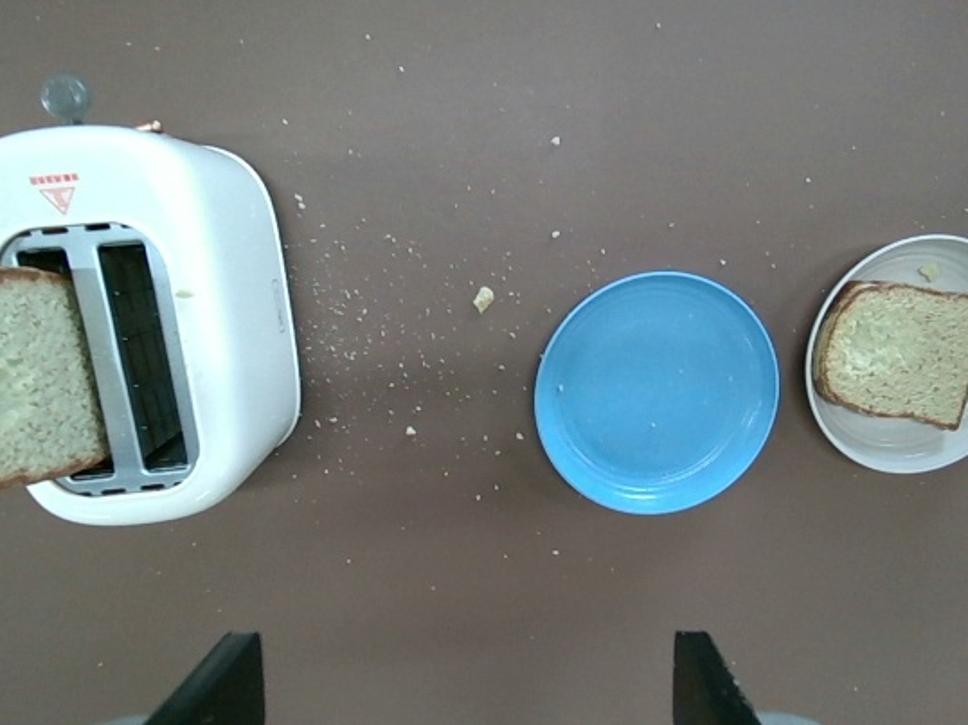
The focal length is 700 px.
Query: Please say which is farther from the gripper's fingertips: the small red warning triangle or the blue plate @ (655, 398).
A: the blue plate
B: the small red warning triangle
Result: A
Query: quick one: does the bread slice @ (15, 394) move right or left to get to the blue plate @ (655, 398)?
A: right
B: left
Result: A
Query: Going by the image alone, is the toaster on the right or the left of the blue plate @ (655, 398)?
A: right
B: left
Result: B
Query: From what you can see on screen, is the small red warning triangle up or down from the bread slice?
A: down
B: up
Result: B
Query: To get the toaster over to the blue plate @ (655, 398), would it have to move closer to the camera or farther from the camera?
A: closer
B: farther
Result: B
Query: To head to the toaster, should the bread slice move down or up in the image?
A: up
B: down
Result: A
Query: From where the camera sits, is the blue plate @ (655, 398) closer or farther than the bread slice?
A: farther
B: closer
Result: A
